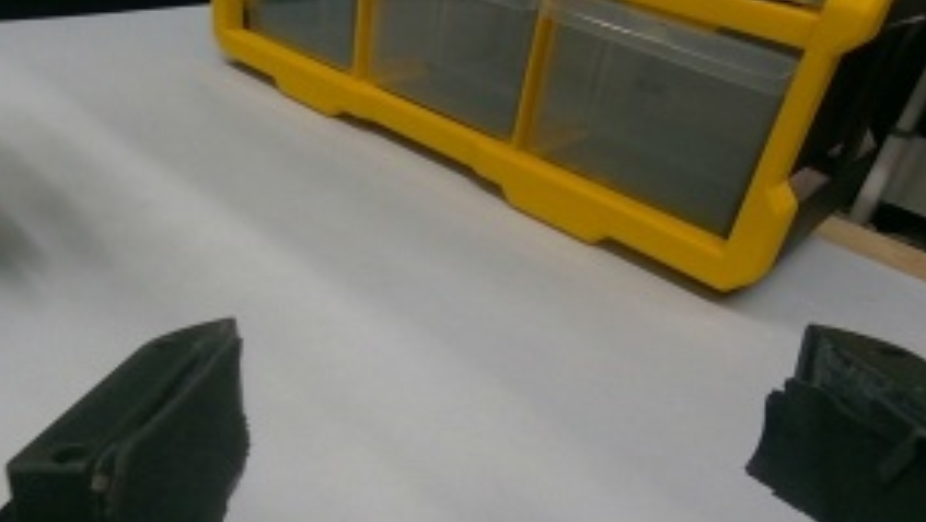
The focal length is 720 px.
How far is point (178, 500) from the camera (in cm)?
7.7
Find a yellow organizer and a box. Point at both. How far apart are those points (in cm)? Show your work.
Yellow organizer: pixel (609, 80), depth ≈ 32.3 cm
Box: pixel (661, 90), depth ≈ 30.8 cm
Gap across the image ≈ 2.1 cm
Depth gap = 32.3 − 30.8 = 1.5 cm
Straight-line distance = √(gap across the image² + depth gap²) = √(2.1² + 1.5²) = 2.6 cm
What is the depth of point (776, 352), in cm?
29.1
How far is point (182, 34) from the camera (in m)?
0.54
